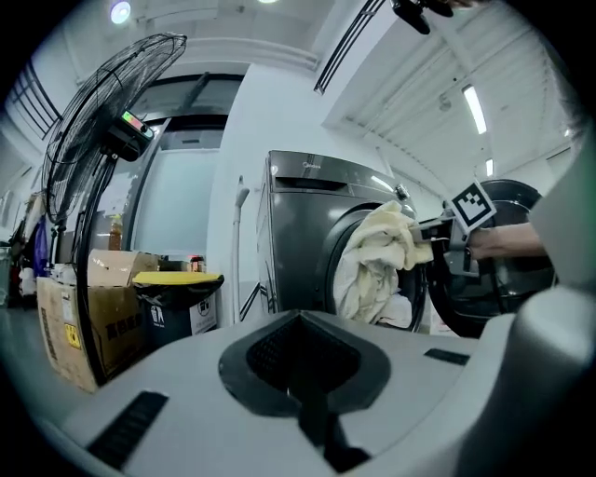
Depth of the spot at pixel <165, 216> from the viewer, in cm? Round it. 110 centimetres
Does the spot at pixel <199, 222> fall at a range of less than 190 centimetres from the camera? yes
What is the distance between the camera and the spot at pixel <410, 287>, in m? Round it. 0.42 metres
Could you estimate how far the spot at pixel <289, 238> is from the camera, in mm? 274 millimetres
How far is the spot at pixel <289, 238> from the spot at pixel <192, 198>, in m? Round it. 1.47 metres
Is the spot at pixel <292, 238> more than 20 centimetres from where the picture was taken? yes
